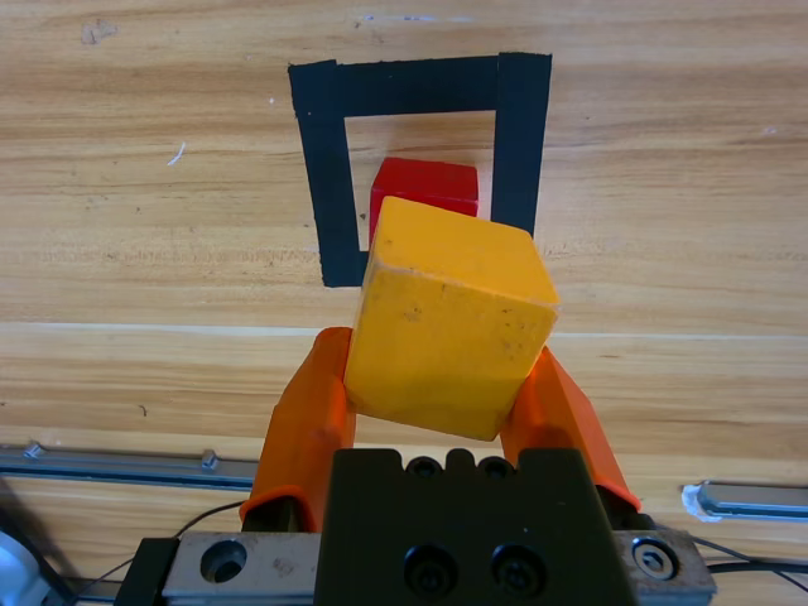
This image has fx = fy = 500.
**Question:** Can you estimate how wide the turned yellow cube at (456,318) actually is?
**Answer:** around 4.1 centimetres

**Question:** For the red cube at (436,183) and the turned yellow cube at (456,318), whose distance to the camera is larger?
**Answer:** the red cube

